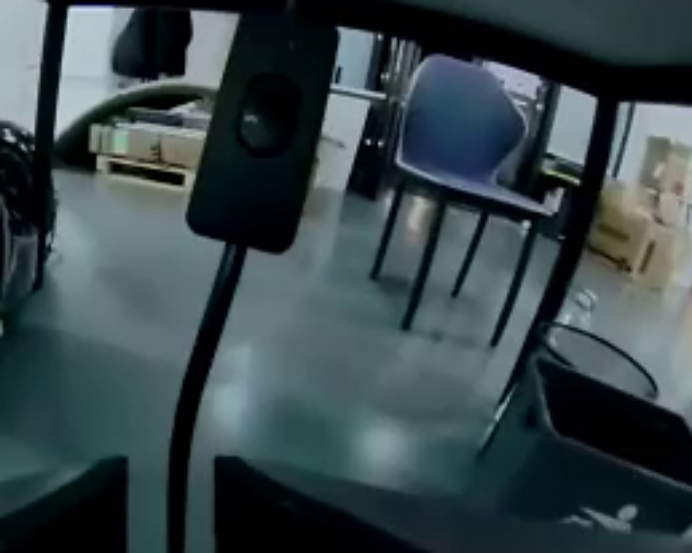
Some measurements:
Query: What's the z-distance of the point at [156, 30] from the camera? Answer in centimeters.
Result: About 234.3 centimeters
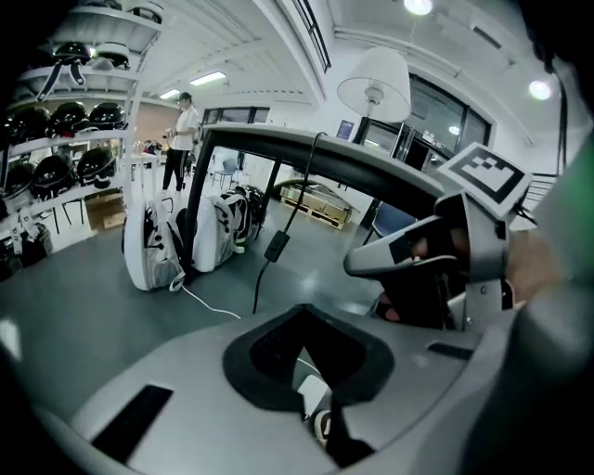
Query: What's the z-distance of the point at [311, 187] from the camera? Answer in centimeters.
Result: About 238.1 centimeters
